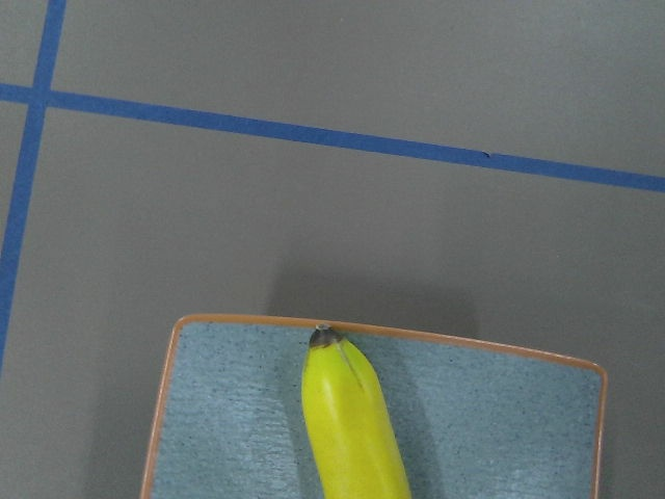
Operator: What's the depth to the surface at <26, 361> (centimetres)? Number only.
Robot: 27
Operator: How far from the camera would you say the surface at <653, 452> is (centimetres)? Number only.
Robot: 30
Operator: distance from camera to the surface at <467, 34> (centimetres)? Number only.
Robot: 31
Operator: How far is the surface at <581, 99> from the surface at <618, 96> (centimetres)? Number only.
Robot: 3
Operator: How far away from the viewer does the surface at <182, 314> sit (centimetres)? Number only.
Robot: 28
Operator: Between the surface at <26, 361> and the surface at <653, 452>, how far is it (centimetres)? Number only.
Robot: 38
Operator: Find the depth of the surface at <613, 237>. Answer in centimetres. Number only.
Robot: 31
